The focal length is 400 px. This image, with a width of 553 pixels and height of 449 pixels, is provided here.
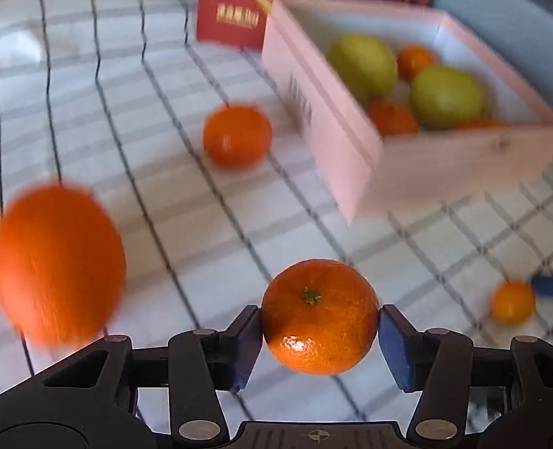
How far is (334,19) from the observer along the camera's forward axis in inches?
13.08

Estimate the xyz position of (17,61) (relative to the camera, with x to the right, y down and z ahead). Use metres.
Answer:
(-0.215, -0.129, 0.258)

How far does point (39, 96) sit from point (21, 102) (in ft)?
0.059

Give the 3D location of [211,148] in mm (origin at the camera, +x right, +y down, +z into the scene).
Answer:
(-42, -48, 250)

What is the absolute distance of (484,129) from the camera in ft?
0.889

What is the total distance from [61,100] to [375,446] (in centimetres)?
34.3

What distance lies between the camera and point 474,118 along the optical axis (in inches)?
11.20

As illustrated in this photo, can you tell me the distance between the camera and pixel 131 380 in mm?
85

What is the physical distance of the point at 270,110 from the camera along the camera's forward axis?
315 mm

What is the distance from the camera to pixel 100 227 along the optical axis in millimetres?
170

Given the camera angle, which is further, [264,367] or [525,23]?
[525,23]

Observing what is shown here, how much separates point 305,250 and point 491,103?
0.825ft

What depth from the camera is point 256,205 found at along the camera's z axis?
0.254 metres

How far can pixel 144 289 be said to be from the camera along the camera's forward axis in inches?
8.24

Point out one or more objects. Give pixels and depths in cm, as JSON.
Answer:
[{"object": "mandarin", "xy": [319, 316], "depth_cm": 12.5}, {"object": "large orange", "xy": [56, 263], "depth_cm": 14.5}]

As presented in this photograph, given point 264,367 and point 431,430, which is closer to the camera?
point 431,430

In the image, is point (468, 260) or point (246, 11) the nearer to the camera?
point (468, 260)

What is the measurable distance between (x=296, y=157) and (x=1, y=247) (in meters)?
0.203
